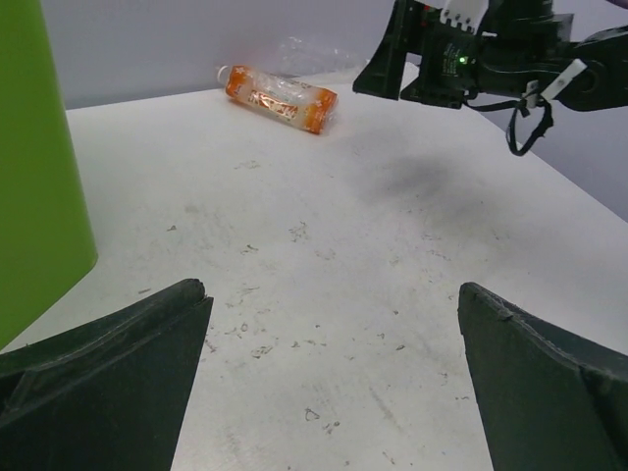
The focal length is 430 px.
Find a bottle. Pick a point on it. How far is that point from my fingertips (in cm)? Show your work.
Where the fingertips would meet: at (330, 289), depth ≈ 14.9 cm
Bottle: at (299, 103), depth ≈ 68.4 cm
Ahead = object depth - fingertip depth = 68.4 - 14.9 = 53.5 cm
Right of the fingertips ≈ -6.8 cm
Down from the fingertips ≈ -23.8 cm
Total distance = √(ahead² + right² + down²) = √(53.5² + (-6.8)² + (-23.8)²) = 58.9 cm
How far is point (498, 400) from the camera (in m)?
0.108
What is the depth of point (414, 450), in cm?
38.9
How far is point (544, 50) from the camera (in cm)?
37.7
